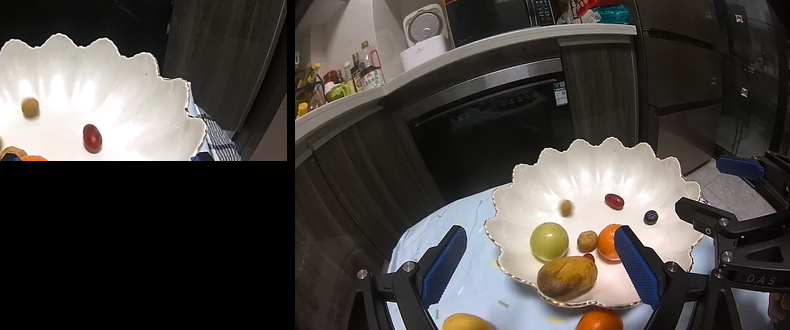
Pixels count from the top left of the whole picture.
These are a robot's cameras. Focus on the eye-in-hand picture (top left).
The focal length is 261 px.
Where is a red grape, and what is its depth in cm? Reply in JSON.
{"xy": [92, 138], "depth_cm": 26.1}
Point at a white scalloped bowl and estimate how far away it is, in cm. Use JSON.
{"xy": [60, 57], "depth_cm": 33.6}
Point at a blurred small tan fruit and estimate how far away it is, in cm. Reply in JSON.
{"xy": [30, 107], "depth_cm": 29.5}
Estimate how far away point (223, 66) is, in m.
0.718
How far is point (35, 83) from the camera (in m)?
0.328
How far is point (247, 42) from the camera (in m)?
0.661
